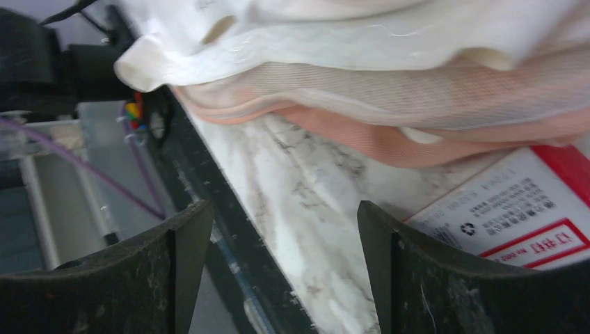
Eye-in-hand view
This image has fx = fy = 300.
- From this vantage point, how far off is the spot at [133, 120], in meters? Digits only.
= 0.411
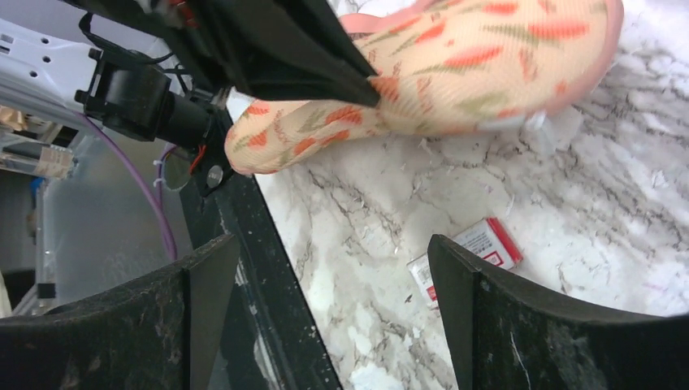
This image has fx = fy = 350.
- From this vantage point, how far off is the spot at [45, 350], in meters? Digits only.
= 0.054
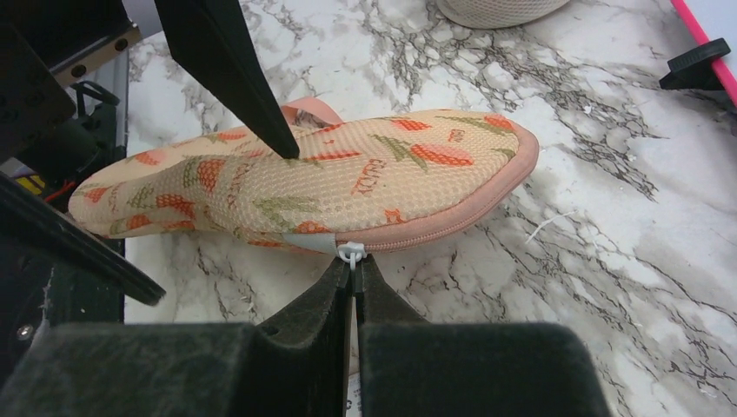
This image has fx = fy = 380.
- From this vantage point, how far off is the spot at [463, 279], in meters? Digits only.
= 0.243
